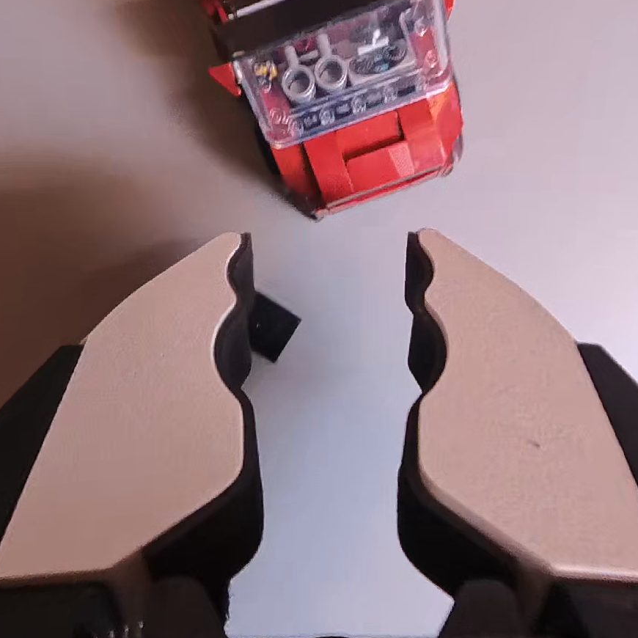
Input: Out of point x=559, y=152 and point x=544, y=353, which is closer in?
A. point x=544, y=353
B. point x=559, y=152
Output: A
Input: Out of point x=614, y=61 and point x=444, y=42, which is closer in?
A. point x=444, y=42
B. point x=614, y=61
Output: A
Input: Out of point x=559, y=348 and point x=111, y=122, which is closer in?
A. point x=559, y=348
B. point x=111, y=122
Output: A
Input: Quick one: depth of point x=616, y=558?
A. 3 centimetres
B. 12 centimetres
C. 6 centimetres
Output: C
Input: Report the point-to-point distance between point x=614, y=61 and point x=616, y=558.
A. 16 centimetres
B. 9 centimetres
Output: A
